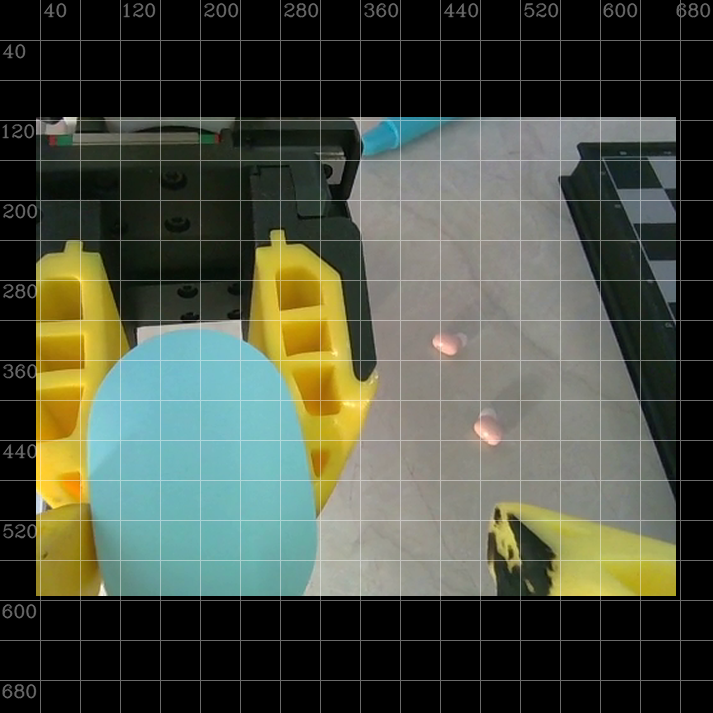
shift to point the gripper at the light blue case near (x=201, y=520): 1.7cm to the left, 0.7cm up
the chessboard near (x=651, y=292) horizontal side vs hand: Right
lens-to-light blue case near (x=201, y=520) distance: 8.6cm
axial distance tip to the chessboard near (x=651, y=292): 29.0cm
